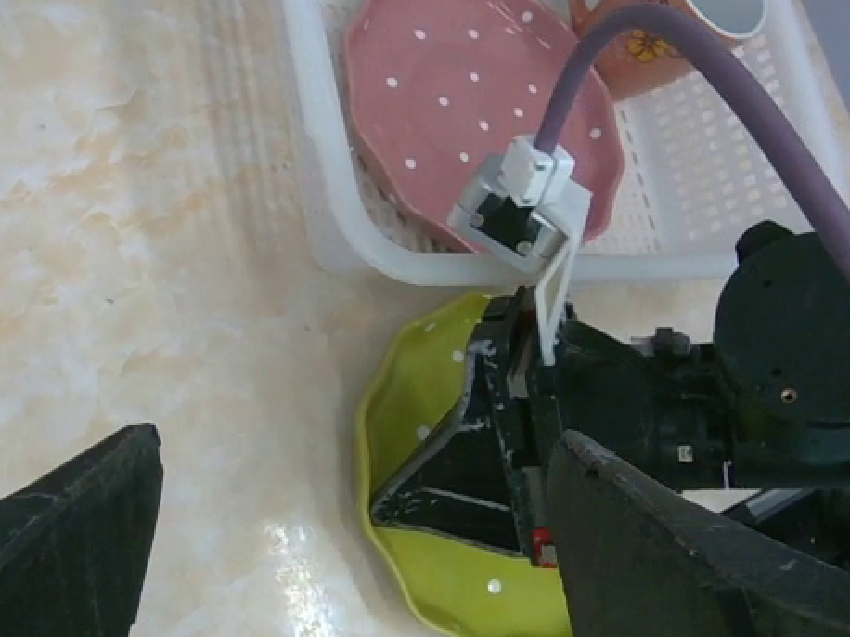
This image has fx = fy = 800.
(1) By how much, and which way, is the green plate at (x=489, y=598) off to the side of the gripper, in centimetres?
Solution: Right: 7.0 centimetres.
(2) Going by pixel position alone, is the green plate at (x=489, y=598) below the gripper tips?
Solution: Yes.
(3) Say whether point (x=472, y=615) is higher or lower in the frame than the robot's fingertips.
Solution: Lower.
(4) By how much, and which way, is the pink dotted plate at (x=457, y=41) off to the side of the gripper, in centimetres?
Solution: Right: 6.6 centimetres.
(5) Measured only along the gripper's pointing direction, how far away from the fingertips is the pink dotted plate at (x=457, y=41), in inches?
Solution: 14.8 inches.
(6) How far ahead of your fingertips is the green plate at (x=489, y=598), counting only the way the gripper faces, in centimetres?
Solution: 8.1 centimetres.
